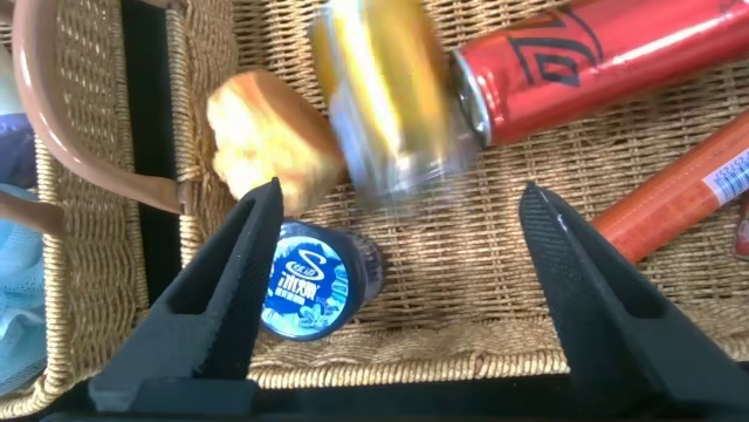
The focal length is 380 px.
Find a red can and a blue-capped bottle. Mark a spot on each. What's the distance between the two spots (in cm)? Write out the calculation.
Red can: at (599, 50), depth ≈ 17.3 cm
Blue-capped bottle: at (325, 270), depth ≈ 15.6 cm
Gap across the image ≈ 15.7 cm
Depth gap = 17.3 - 15.6 = 1.7 cm
Total distance = √(gap across the image² + depth gap²) = √(15.7² + 1.7²) = 15.8 cm
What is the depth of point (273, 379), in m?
0.174
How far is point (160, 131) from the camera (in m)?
0.269
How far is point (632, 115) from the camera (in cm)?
22.1
